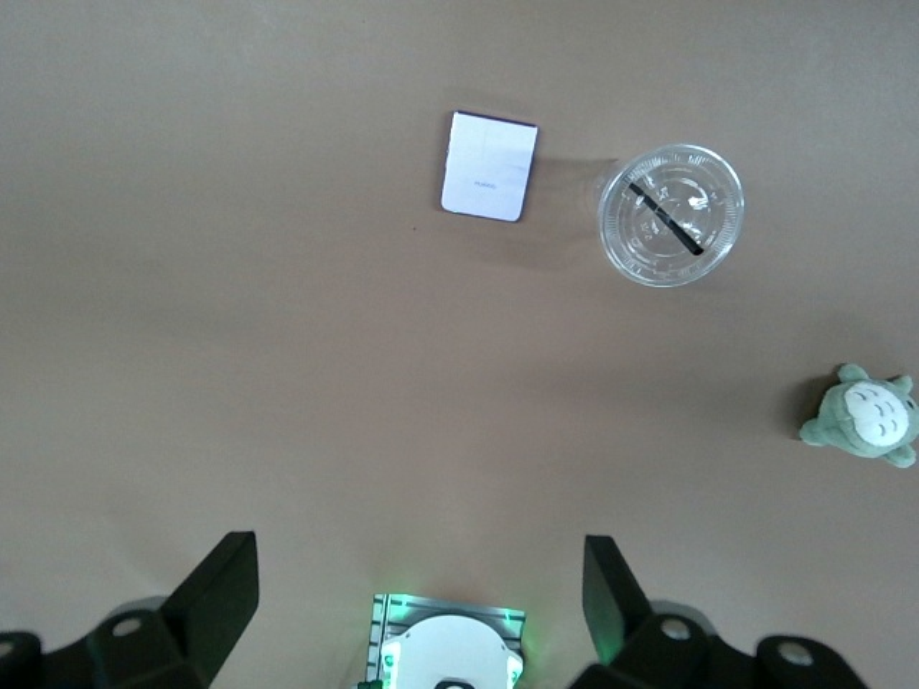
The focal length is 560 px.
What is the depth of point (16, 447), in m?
0.637
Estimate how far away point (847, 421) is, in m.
0.533
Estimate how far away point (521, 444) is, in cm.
61.8
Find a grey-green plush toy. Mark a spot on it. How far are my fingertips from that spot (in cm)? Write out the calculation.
Where the fingertips would meet: at (426, 549), depth ~ 16.4 cm
Grey-green plush toy: at (869, 416), depth ~ 52.3 cm
Forward = object depth - fingertip depth = 52.3 - 16.4 = 35.9 cm
Right of the fingertips ~ 39.7 cm
Down from the fingertips ~ 0.7 cm
Straight-line distance = sqrt(forward**2 + right**2 + down**2) = sqrt(35.9**2 + 39.7**2 + 0.7**2) = 53.5 cm
